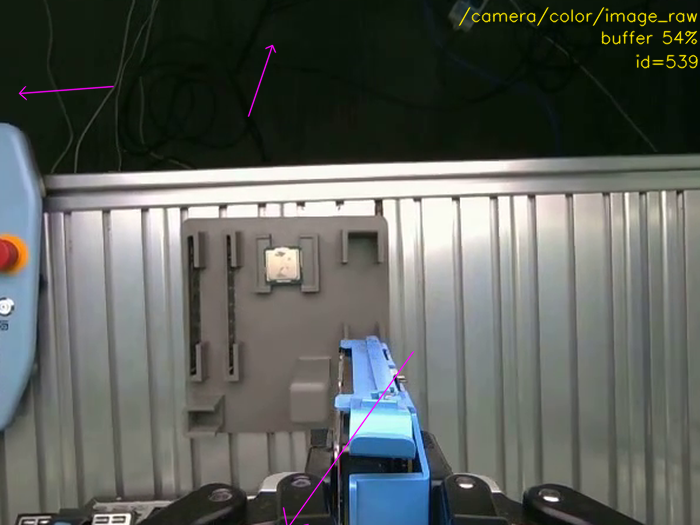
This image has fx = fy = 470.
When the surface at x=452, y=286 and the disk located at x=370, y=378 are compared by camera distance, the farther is the surface at x=452, y=286.
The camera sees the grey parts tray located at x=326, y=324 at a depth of 470mm.
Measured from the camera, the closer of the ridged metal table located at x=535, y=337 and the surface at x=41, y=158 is the ridged metal table located at x=535, y=337.
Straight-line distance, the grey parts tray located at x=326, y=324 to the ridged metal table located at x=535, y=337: 220mm.
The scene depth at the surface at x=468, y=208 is 485mm.
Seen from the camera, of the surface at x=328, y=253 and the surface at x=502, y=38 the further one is the surface at x=502, y=38.
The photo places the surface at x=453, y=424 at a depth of 483mm.
